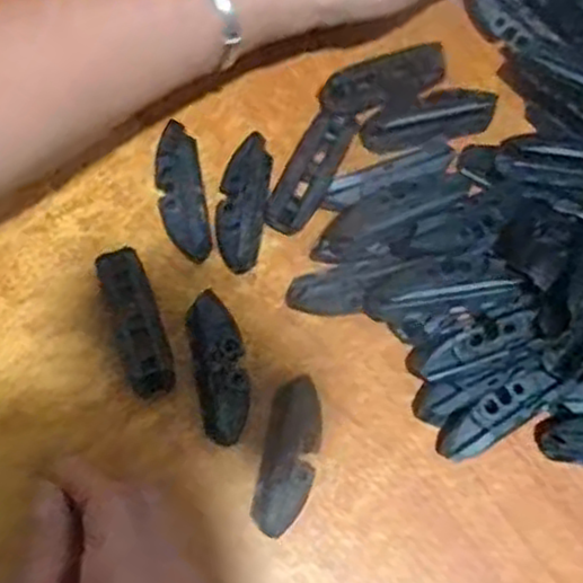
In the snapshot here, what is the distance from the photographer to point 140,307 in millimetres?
379

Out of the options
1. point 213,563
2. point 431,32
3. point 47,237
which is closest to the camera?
point 213,563

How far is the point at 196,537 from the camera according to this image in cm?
35.9

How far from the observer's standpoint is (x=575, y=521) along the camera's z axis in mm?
379

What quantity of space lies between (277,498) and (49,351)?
13.1 cm

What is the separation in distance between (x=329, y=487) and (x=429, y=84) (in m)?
0.22

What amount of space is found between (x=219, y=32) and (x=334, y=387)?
0.17 m

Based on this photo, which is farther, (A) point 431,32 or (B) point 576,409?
(A) point 431,32

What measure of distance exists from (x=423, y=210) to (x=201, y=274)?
11.2 cm

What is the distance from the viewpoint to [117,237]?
0.40 m

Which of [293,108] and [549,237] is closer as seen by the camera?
[549,237]

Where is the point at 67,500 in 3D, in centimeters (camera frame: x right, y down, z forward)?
(-9.2, 8.5, 32.1)

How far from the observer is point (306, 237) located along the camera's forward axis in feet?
1.33

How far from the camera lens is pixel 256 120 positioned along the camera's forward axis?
426mm

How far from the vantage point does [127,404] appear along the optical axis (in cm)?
37.5

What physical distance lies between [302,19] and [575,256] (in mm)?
166

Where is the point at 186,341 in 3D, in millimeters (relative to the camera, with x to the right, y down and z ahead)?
(-51, 24, 382)

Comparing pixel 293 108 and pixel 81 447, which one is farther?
pixel 293 108

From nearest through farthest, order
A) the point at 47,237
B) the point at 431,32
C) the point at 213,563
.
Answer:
the point at 213,563
the point at 47,237
the point at 431,32

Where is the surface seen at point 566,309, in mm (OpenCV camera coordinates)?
(124, 8, 368)

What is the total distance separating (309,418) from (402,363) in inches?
2.36

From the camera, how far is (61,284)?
389 mm

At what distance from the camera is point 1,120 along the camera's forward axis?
0.968 ft
